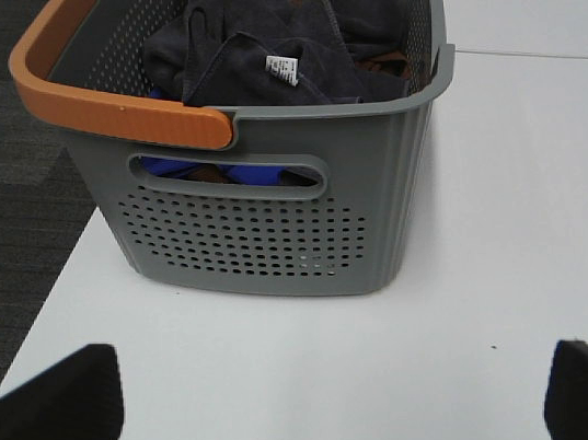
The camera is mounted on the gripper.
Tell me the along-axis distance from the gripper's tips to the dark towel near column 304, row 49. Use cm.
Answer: 40.5 cm
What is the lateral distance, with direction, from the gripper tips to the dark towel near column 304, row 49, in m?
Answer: Left by 0.021 m
